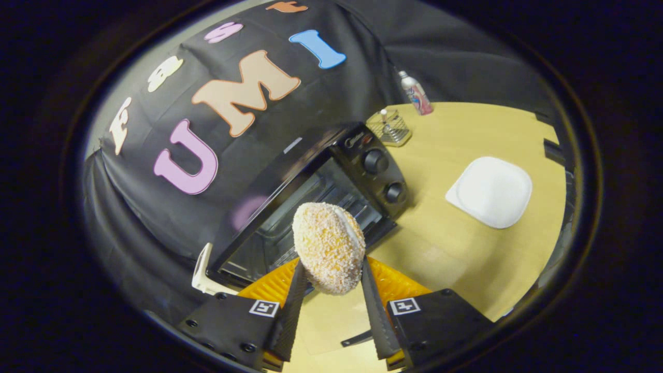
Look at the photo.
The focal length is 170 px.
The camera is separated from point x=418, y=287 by 78 millimeters.
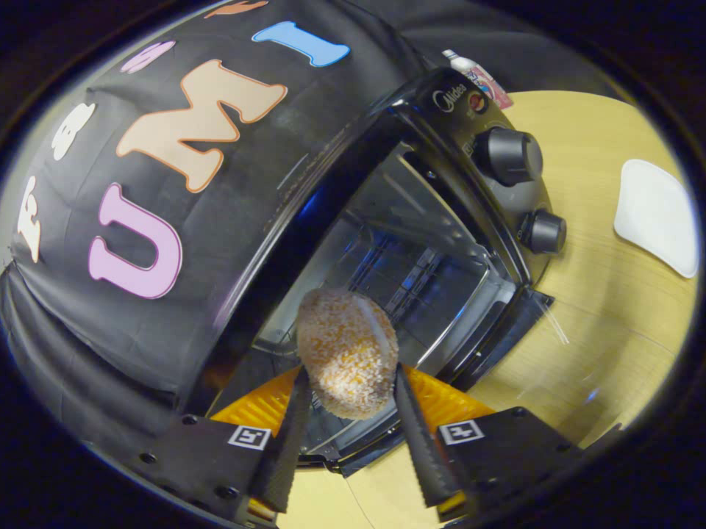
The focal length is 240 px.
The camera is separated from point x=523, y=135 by 73 millimeters.
